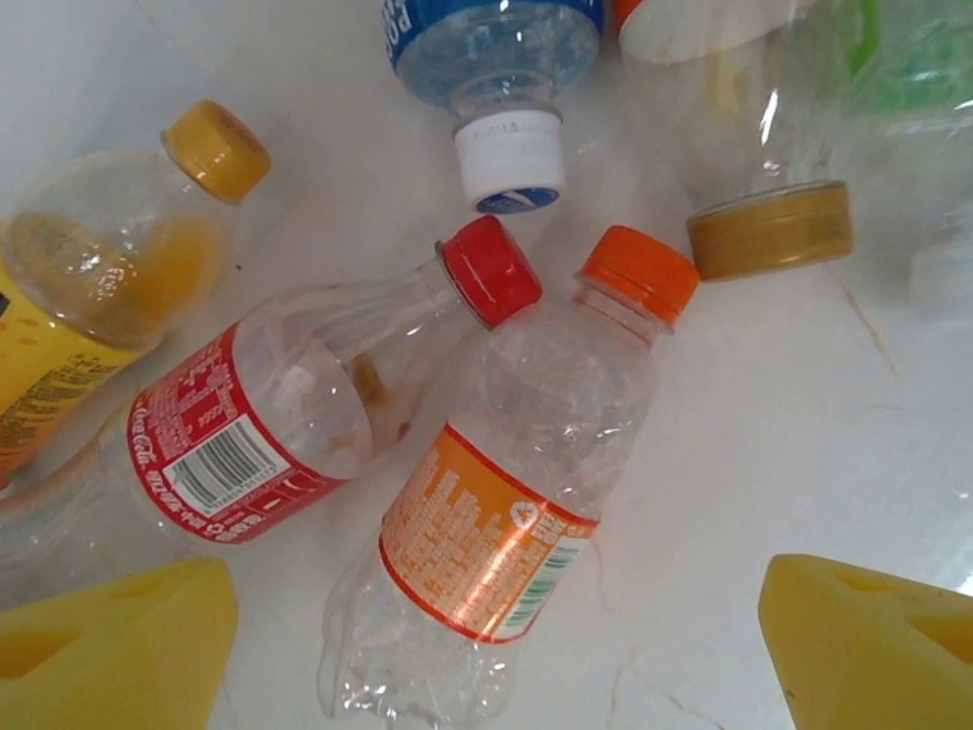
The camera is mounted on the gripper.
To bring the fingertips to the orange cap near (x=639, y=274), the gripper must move 3.8 centimetres to the right, 2.5 centimetres up and 8.2 centimetres forward.
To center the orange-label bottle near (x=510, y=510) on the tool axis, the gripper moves 0.4 centimetres to the right and 2.4 centimetres down.
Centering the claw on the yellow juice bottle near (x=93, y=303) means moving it 13.6 centimetres to the left and 0.4 centimetres up.
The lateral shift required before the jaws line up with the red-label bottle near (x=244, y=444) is 6.9 centimetres to the left.
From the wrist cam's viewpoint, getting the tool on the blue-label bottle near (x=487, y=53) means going up.
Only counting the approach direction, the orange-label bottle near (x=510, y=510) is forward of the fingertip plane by 4.8 centimetres.
